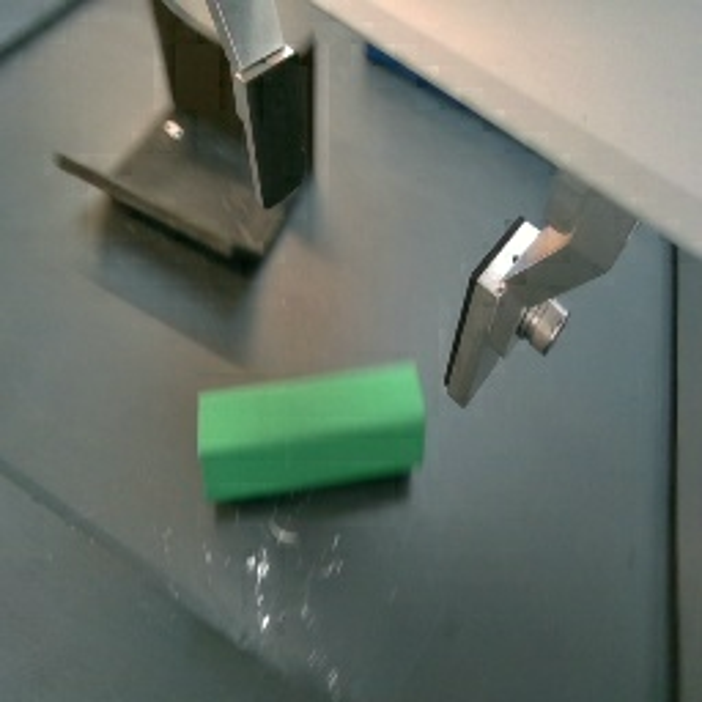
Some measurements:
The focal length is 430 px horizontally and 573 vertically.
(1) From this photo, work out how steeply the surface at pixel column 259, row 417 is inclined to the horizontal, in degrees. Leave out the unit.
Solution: 1
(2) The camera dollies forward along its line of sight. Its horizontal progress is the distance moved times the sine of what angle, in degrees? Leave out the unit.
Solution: 34
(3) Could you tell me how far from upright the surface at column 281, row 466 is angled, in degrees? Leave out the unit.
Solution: 27
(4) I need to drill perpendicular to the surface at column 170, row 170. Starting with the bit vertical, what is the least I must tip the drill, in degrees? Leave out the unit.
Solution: 0
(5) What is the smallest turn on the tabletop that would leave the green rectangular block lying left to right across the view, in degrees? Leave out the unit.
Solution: 10
